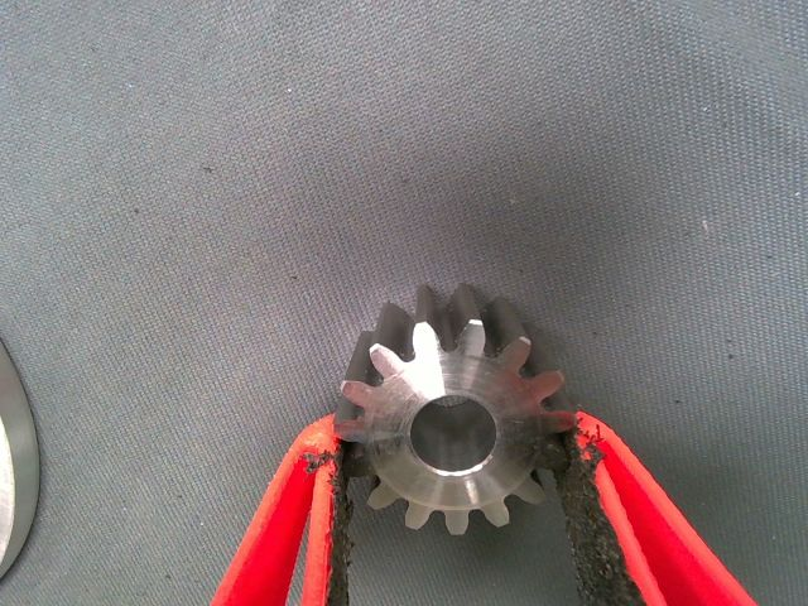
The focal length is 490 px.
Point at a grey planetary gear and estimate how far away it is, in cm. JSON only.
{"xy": [445, 415], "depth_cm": 9.3}
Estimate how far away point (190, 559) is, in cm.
11.9
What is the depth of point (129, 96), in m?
0.091
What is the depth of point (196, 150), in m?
0.093
